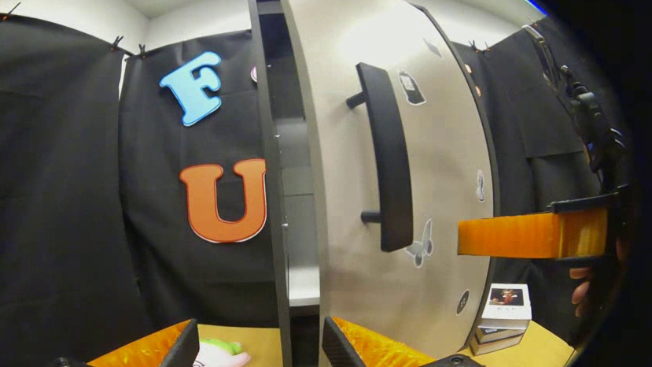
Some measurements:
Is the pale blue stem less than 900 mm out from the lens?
Can't see any pale blue stem

I'd like to know the distance between the spot at 119,216 and the spot at 169,211.
202 mm

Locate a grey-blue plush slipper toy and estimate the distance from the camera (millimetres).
Not in this picture

Tell me by how much the spot at 134,47 is farther from the camera than the plush toy @ 212,362.
402 mm

please estimate depth for the spot at 119,110
738 mm

